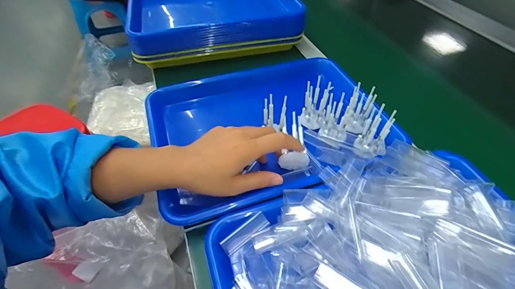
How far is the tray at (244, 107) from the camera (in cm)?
41.5
